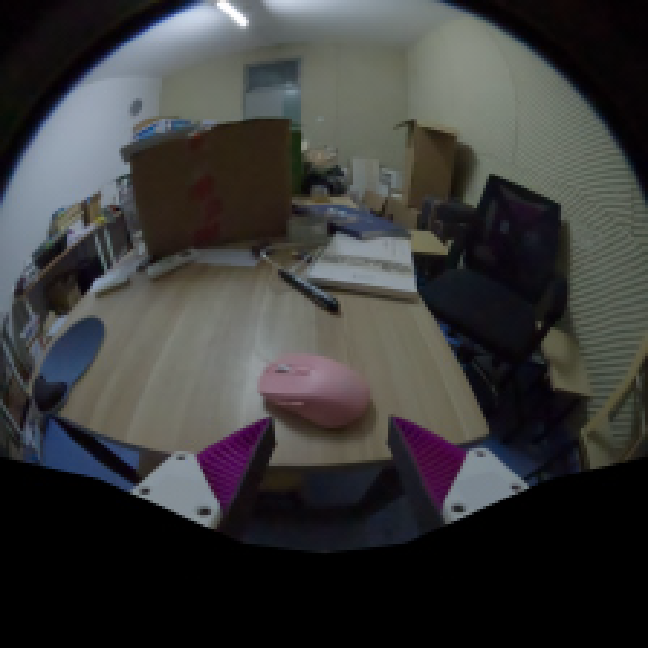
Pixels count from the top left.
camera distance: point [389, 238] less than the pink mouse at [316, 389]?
no
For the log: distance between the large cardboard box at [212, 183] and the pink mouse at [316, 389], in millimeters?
around 533 millimeters
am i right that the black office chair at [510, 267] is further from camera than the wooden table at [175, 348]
yes
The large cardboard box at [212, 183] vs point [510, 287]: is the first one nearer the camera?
yes
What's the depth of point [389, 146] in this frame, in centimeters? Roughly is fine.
around 295 centimeters
